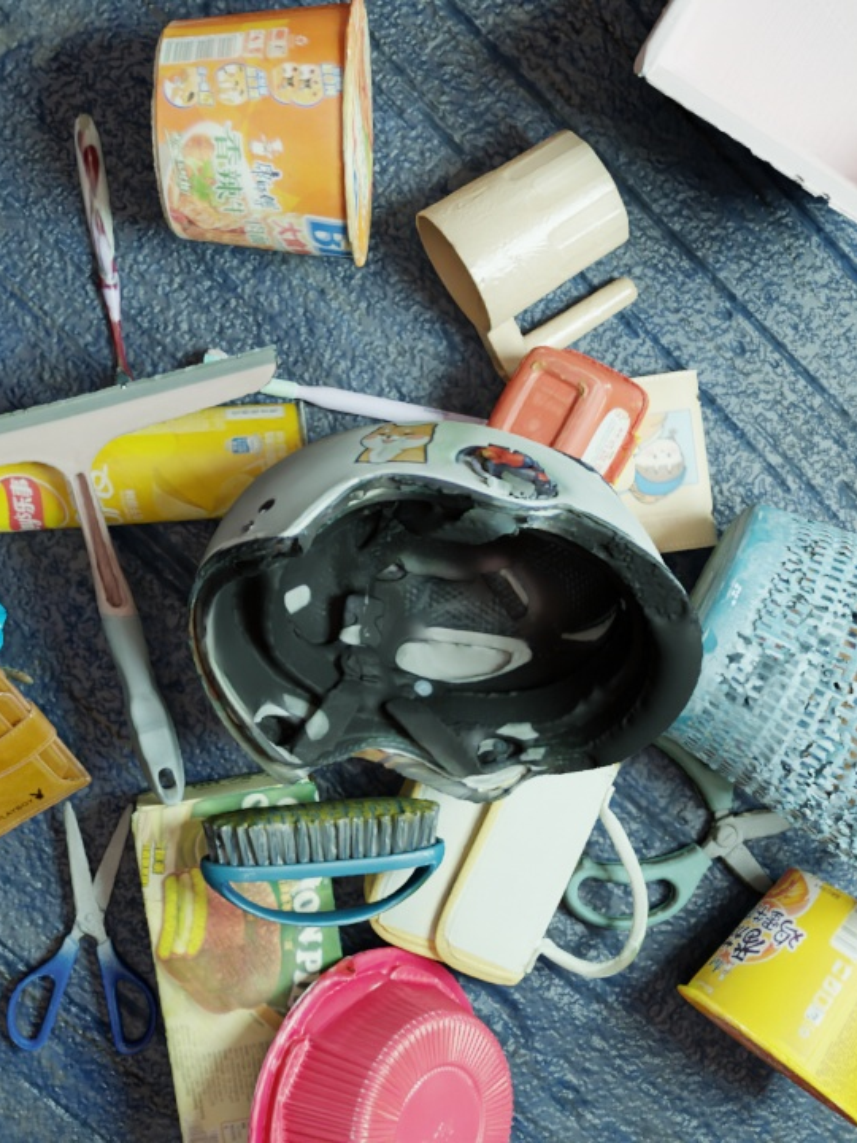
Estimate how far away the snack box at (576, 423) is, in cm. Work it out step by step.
Edges: (505, 384), (635, 446)
Real size across the line of sight ≈ 8.7 cm
Size in pixels = √((635 − 505)² + (446 − 384)²) = 144 px
Focal length ≈ 1460 px
Distance = focal length × real size / size in pixels = 1460 × 8.7 / 144 = 88.2 cm
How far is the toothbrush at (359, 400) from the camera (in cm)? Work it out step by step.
Edges: (206, 351), (483, 425)
Real size across the line of sight ≈ 18.0 cm
Size in pixels = √((483 − 206)² + (425 − 351)²) = 287 px
Distance = focal length × real size / size in pixels = 1460 × 18.0 / 287 = 91.6 cm
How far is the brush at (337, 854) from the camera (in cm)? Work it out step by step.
Edges: (201, 872), (444, 851)
Real size across the line of sight ≈ 14.2 cm
Size in pixels = √((444 − 201)² + (872 − 851)²) = 244 px
Distance = focal length × real size / size in pixels = 1460 × 14.2 / 244 = 85.0 cm
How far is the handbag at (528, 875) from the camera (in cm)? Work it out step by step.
Edges: (370, 923), (645, 923)
Real size across the line of sight ≈ 17.3 cm
Size in pixels = 645 − 370 = 275 px
Distance = focal length × real size / size in pixels = 1460 × 17.3 / 275 = 91.8 cm
